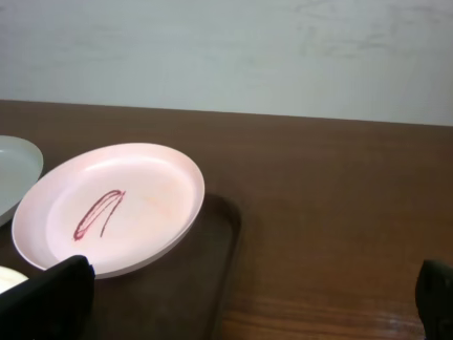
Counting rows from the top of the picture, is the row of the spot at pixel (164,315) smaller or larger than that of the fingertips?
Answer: The row number is larger for the spot at pixel (164,315).
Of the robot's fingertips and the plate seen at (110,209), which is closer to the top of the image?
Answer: The plate seen at (110,209) is closer to the top edge than the robot's fingertips.
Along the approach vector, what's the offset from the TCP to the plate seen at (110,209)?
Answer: The plate seen at (110,209) is 23.3cm ahead.
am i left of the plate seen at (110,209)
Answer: no
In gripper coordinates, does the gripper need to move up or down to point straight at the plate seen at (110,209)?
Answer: You'd move down.
